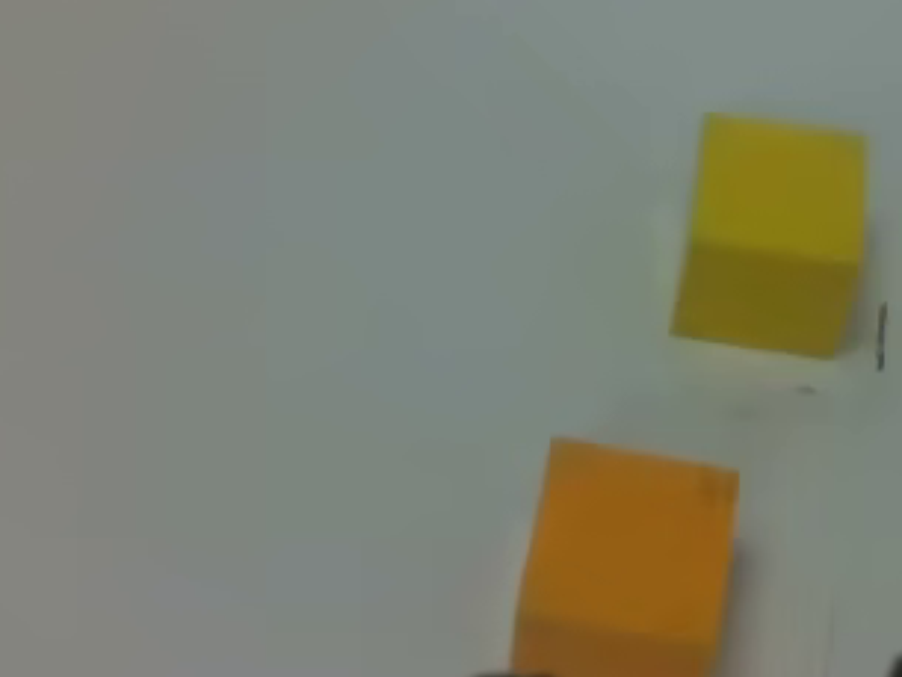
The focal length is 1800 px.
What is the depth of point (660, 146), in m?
0.477
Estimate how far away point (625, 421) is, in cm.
42.1
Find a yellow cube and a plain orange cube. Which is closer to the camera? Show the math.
Yellow cube: pixel (779, 211), depth ≈ 41.4 cm
Plain orange cube: pixel (628, 560), depth ≈ 35.5 cm
Depths: 35.5 < 41.4
Closer to the camera: plain orange cube
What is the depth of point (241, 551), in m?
0.387
